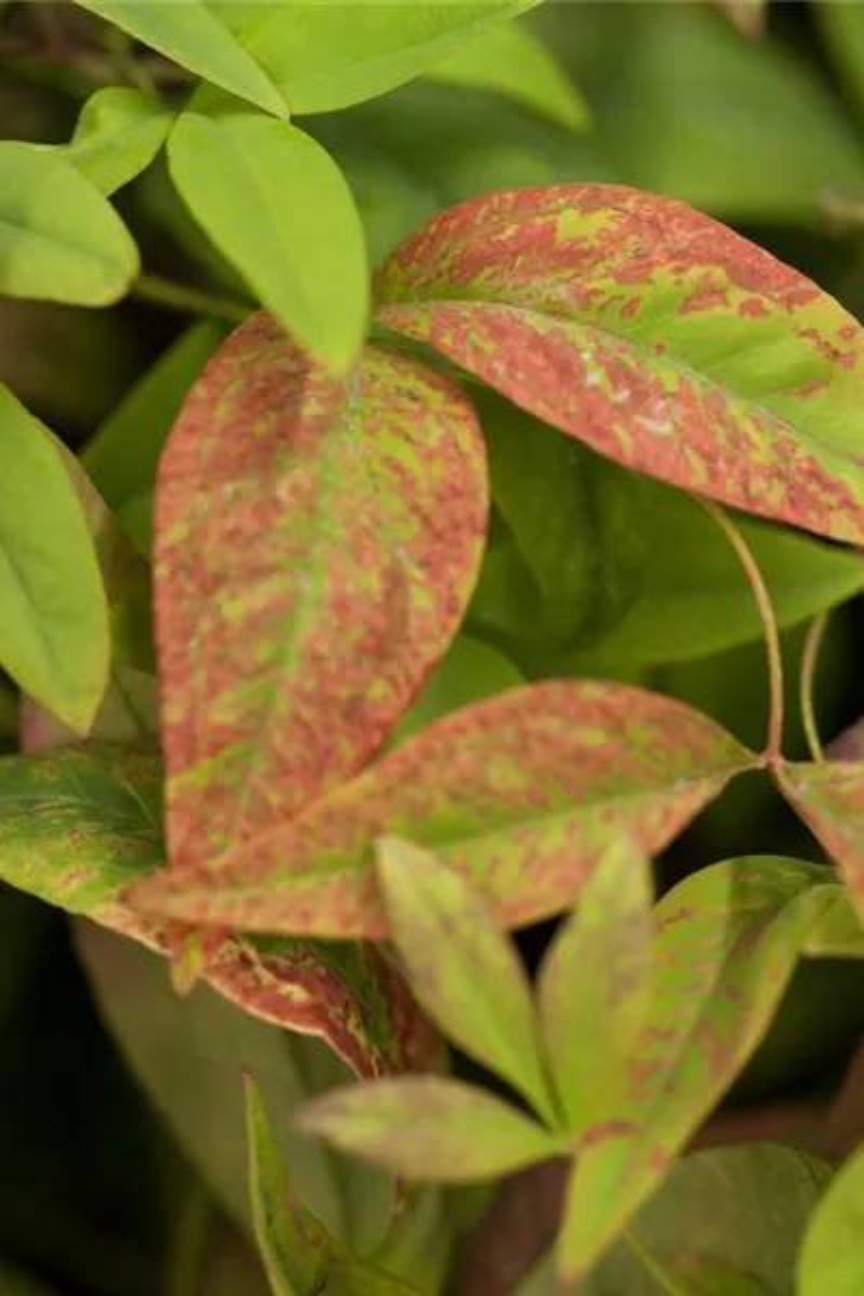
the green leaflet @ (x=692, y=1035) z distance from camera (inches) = 7.8
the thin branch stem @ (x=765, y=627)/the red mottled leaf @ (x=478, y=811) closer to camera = red mottled leaf
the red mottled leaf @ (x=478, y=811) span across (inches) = 0.7
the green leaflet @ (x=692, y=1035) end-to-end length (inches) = 1.4
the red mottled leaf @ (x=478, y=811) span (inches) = 1.9
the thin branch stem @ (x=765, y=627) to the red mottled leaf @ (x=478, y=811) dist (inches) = 1.9
